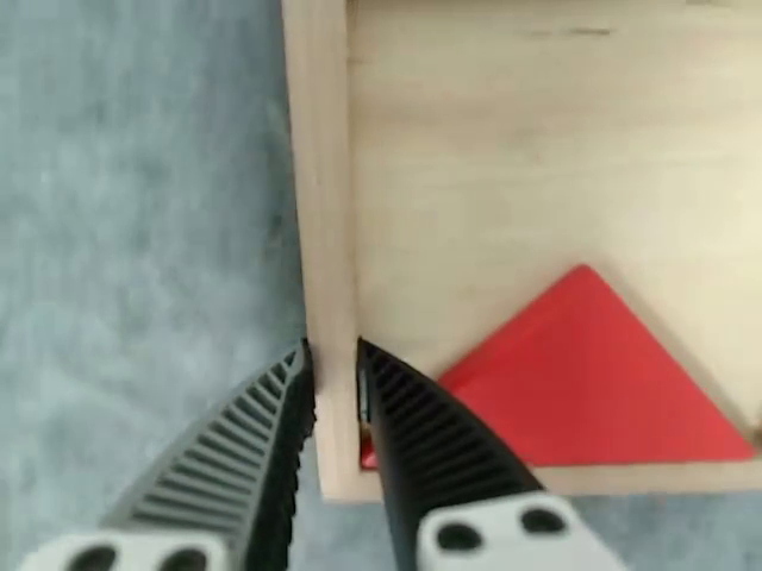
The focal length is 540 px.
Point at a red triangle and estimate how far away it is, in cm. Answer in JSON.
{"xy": [573, 383], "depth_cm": 14.1}
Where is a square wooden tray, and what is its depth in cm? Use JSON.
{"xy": [488, 145], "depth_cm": 12.4}
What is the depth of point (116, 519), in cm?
7.9
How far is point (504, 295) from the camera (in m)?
0.14
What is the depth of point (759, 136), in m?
0.12
